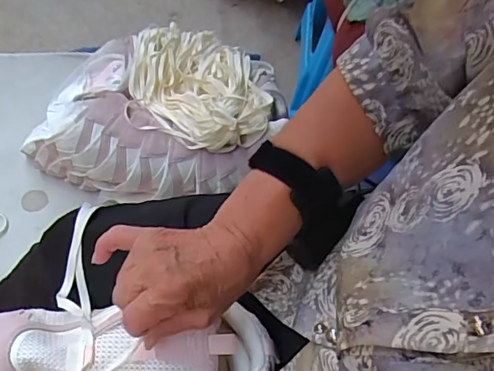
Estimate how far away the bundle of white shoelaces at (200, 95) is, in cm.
80.3
